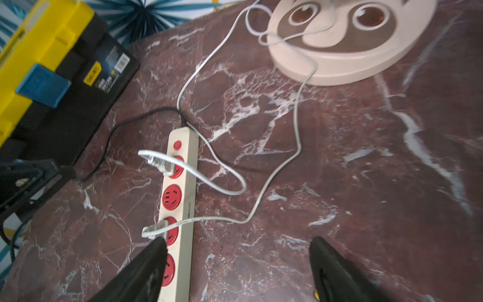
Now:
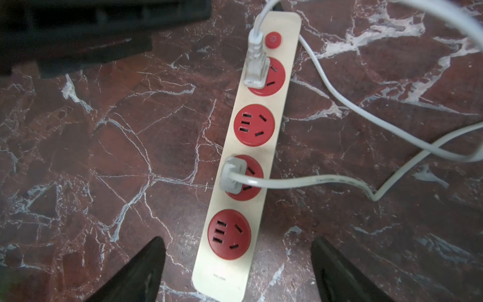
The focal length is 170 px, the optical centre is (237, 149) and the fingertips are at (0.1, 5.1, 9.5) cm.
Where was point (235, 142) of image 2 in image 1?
[163, 210]
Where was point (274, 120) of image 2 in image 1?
[181, 191]
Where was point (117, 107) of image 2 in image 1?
[112, 205]
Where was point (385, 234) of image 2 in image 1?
[259, 243]
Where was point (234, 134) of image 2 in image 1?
[163, 205]
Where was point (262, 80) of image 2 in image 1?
[171, 171]
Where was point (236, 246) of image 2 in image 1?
[167, 276]
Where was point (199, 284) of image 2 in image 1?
out of view
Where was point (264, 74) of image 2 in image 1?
[169, 168]
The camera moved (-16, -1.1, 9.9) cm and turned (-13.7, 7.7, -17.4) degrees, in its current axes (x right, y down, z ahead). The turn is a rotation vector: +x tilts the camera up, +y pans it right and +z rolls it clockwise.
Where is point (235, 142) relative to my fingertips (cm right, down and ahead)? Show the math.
Match in image 1: (163, 210)
Lens distortion: small
With the camera's turn undone = (163, 210) rotated by (13.7, -7.7, 17.4) degrees = (128, 142)
Parallax in x = 128 - 235 = -107 px
Pixels from centre = 128 - 237 = -109 px
Depth = (focal length * move right - pixels from centre * move ahead) / parallax = (170 * (-16) - (-109) * 9.9) / (-107) = (-2720 - (-1079.1)) / (-107) = -1640.9 / (-107) = 15.3 cm
Right of the camera = (x - centre x) * depth / focal length = (235 - 237) * 15.3 / 170 = -0.2 cm
Down from the camera = (y - centre y) * depth / focal length = (142 - 149) * 15.3 / 170 = -0.6 cm
Offset = (right, down, depth) - fingertips = (-0.2, -0.6, 15.3) - (0.1, 5.1, 9.5) = (-0.3, -5.7, 5.8) cm
Would closing now pinch that exact spot? no
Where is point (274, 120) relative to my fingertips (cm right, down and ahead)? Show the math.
Match in image 1: (181, 191)
Lens distortion: small
With the camera's turn undone = (181, 191) rotated by (13.7, -7.7, 17.4) degrees = (151, 129)
Parallax in x = 151 - 274 = -123 px
Pixels from centre = 151 - 237 = -86 px
Depth = (focal length * move right - pixels from centre * move ahead) / parallax = (170 * (-16) - (-86) * 9.9) / (-123) = (-2720 - (-851.4)) / (-123) = -1868.6 / (-123) = 15.2 cm
Right of the camera: about 3.3 cm
Down from the camera: about -2.4 cm
Offset = (right, down, depth) - fingertips = (3.3, -2.4, 15.2) - (0.1, 5.1, 9.5) = (3.2, -7.5, 5.7) cm
Would closing now pinch that exact spot? no
